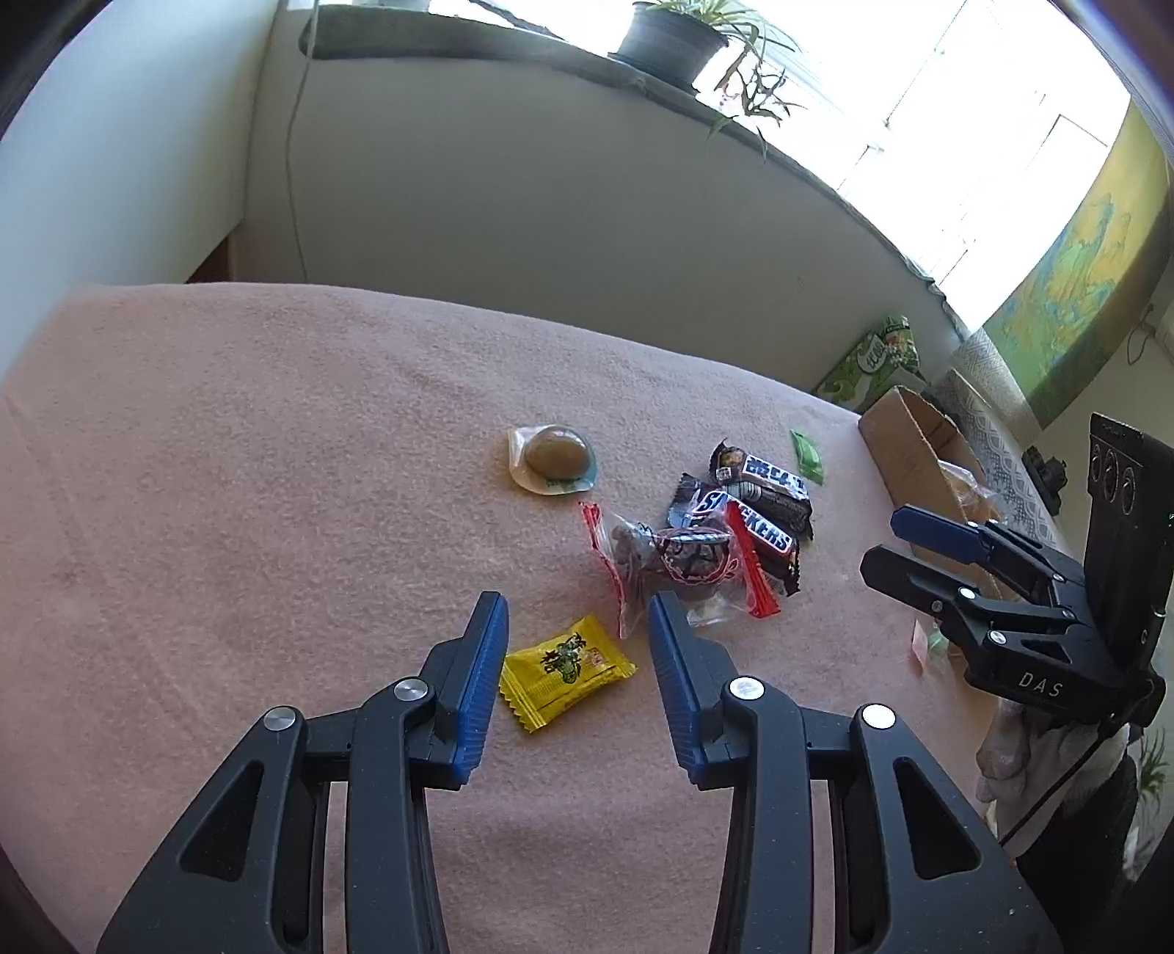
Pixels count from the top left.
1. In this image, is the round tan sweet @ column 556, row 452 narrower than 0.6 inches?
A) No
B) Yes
A
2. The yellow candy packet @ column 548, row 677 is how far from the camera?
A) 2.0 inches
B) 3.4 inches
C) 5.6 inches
C
